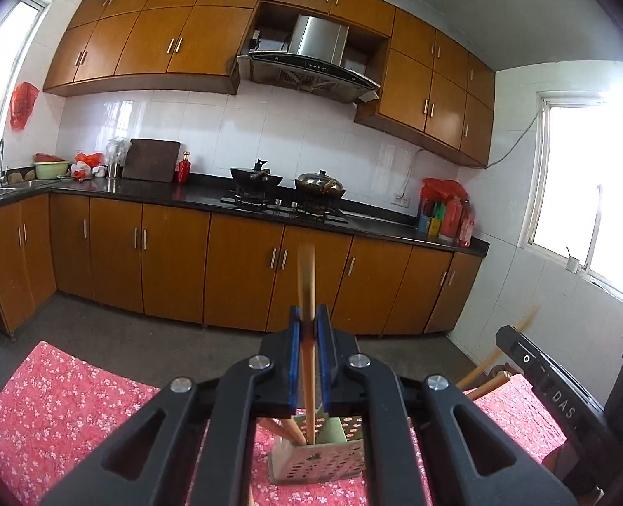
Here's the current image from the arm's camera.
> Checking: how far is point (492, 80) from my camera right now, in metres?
approx. 1.431 metres
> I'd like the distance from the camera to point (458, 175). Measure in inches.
approx. 80.0 inches
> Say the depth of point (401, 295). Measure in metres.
approx. 1.601 metres
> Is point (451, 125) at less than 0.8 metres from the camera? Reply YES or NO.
NO
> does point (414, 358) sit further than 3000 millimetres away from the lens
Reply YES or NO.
NO
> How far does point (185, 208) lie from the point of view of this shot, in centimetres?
approx. 113.7 centimetres
